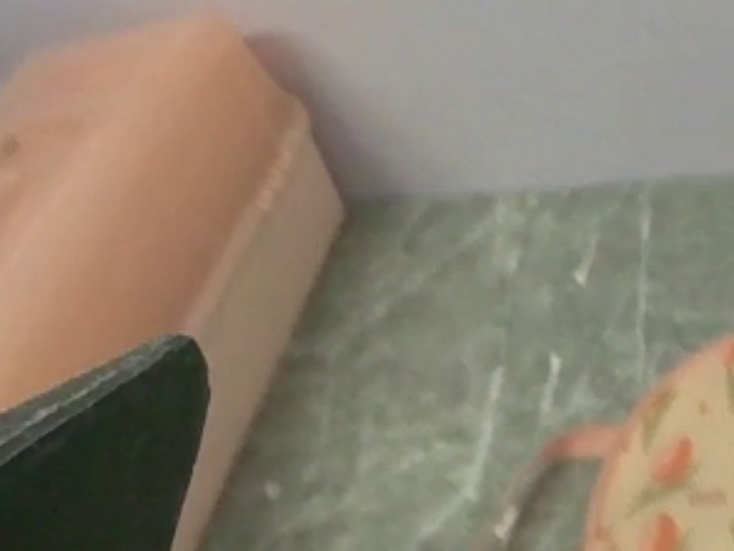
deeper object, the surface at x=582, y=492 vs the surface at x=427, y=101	The surface at x=427, y=101.
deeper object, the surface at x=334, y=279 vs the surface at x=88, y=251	The surface at x=334, y=279.
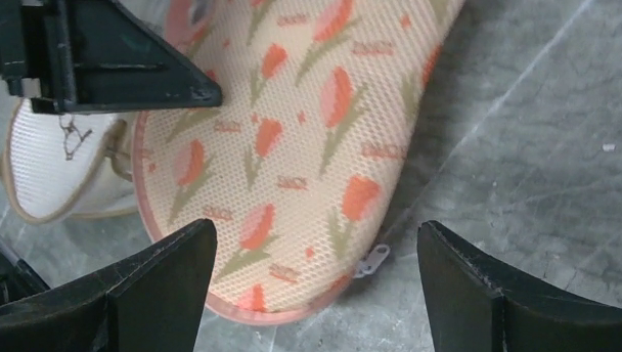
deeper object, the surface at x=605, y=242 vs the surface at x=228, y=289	The surface at x=228, y=289.
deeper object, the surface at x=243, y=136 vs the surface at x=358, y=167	The surface at x=243, y=136.
